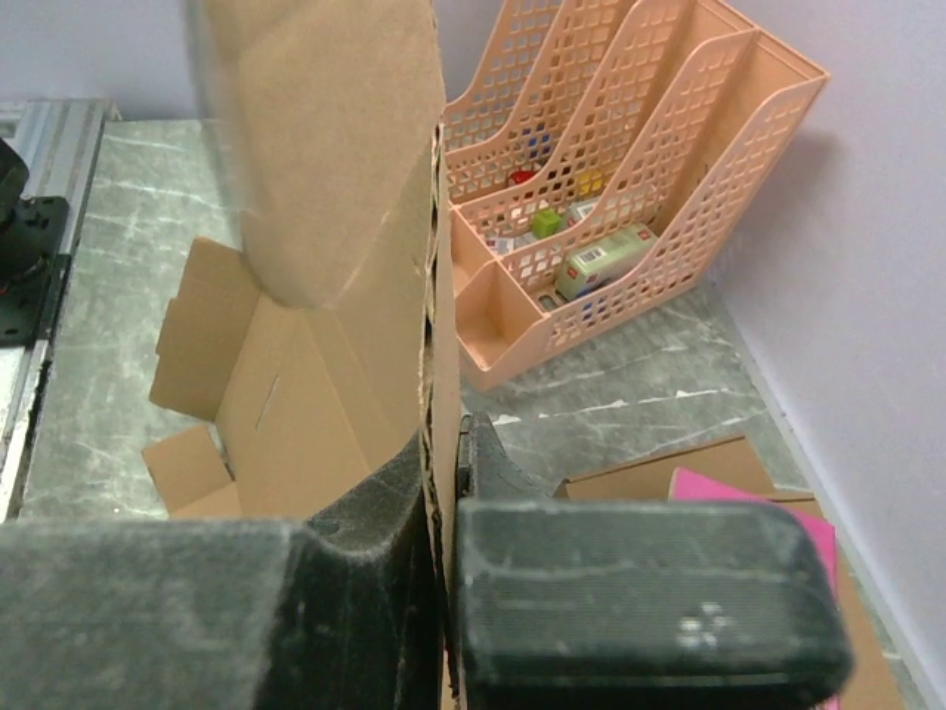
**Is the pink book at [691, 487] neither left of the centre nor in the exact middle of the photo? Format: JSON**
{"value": "yes"}

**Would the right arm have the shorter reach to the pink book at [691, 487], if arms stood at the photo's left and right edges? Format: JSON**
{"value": "yes"}

